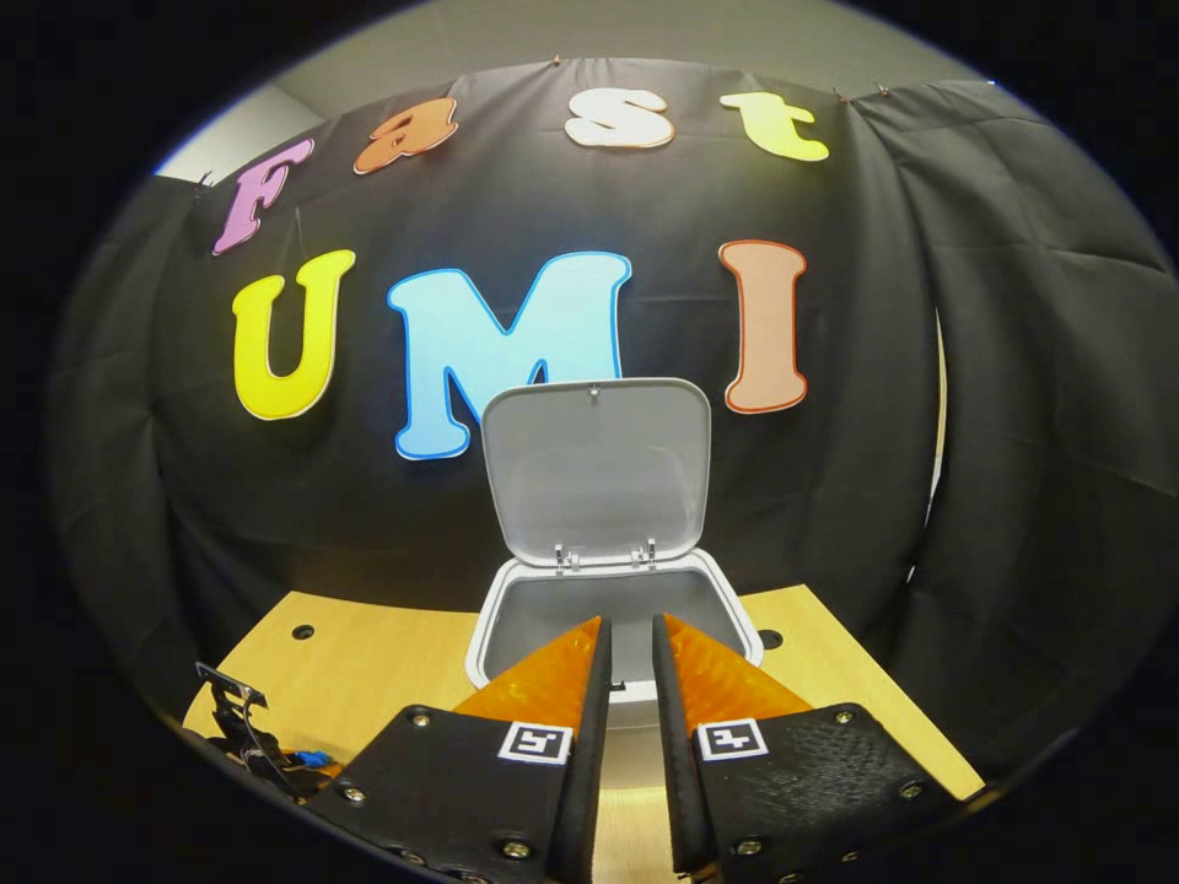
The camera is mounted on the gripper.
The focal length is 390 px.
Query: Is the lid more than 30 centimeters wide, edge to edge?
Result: no
